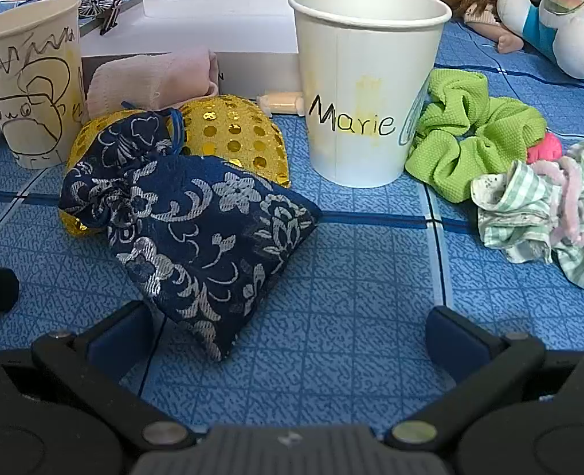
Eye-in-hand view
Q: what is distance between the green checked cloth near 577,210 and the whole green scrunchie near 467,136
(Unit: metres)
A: Roughly 0.073 m.
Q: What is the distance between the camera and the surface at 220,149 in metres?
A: Roughly 0.185 m.
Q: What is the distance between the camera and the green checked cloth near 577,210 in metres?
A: Roughly 0.150 m.
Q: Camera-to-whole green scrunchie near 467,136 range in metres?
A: Roughly 0.203 m.
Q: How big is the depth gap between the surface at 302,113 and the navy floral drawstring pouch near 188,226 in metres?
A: Roughly 0.104 m.
